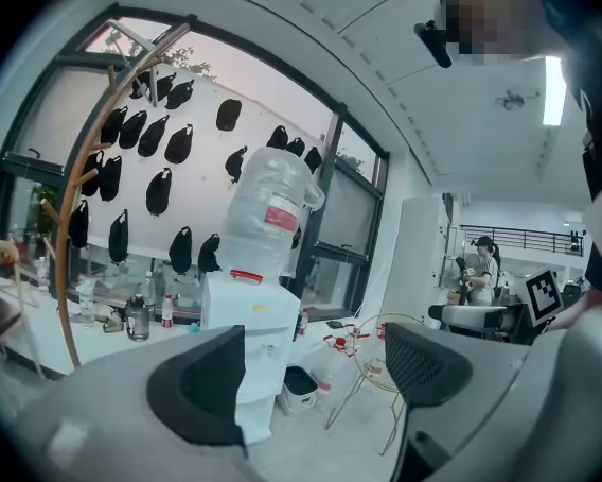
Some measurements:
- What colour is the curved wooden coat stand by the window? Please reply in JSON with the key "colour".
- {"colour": "brown"}
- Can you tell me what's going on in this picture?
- A wide-angle view past two gripper jaws shows a bright indoor room with a water dispenser by large windows, a wooden coat stand, many dark bag-like items against a pale panel, and a person standing in the background.
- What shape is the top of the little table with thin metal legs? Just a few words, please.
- Round
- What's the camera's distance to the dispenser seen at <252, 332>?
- 47.1 centimeters
